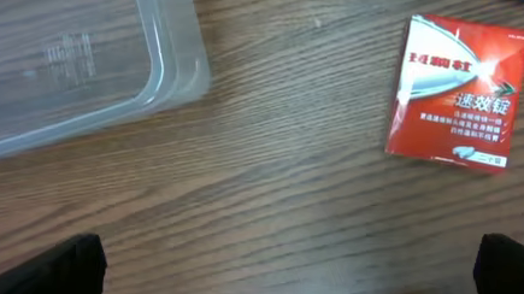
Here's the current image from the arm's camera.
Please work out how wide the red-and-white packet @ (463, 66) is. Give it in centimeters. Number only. 6.9
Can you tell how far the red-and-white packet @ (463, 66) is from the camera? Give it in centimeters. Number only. 23.5
